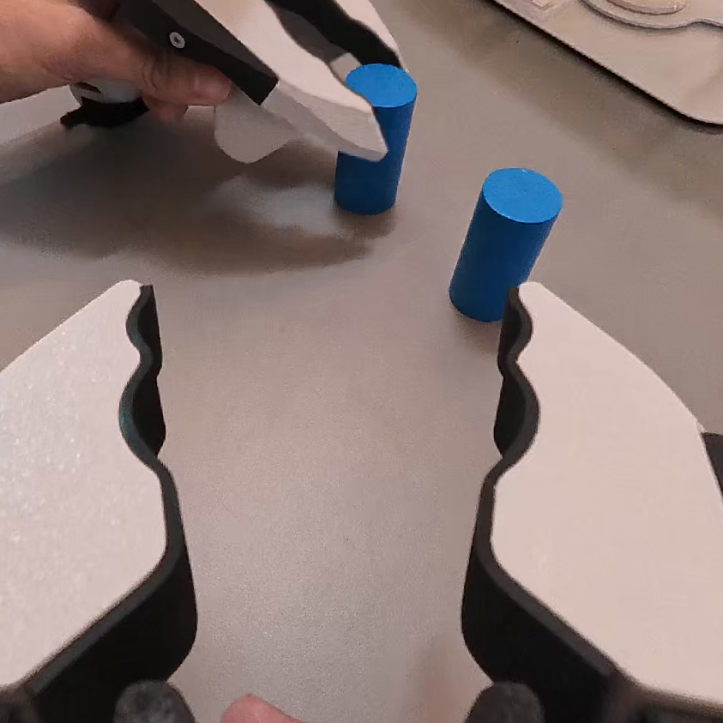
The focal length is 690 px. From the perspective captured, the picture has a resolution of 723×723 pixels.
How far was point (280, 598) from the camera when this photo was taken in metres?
0.23

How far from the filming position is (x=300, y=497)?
24.5 cm

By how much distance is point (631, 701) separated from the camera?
0.211 feet

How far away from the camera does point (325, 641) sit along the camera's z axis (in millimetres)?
221

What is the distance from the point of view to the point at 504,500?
3.22 inches

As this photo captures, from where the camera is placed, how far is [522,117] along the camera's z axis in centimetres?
37.5

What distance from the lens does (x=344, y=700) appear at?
21.3cm

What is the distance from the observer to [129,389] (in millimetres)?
95
